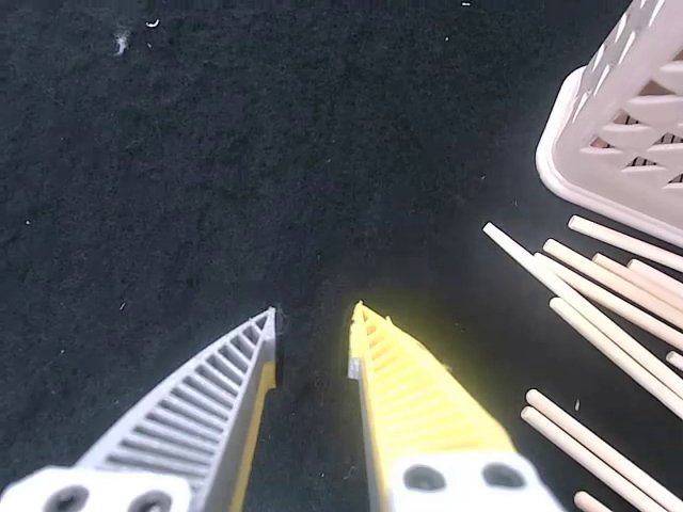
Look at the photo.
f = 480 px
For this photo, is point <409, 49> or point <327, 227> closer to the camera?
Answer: Point <327, 227>.
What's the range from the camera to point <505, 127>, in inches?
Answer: 8.7 inches.
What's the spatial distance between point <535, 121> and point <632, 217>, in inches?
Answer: 2.4 inches.
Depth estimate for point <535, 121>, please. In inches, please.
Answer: 8.7 inches.
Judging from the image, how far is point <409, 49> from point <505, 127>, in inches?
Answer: 2.4 inches.
